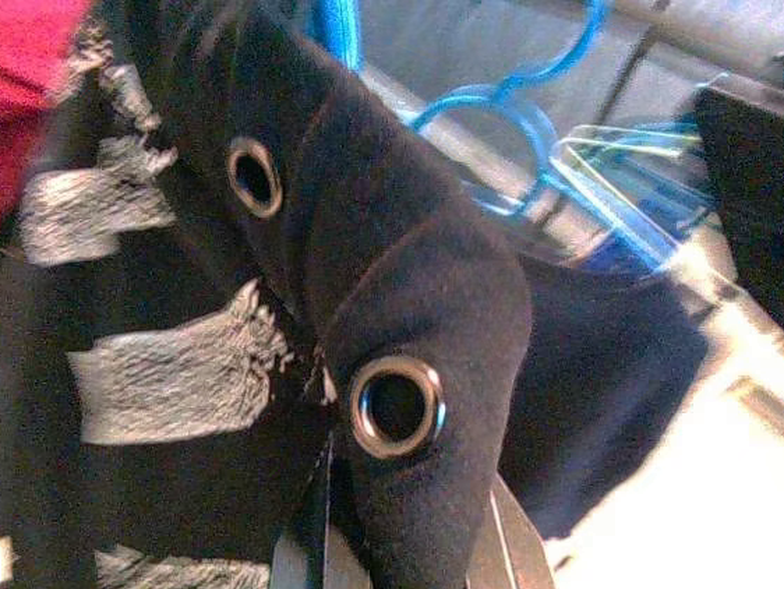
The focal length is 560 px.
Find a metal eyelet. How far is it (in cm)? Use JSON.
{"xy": [385, 370], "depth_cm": 6.5}
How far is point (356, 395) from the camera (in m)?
0.07
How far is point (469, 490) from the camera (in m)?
0.07
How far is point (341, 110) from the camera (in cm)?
7.4
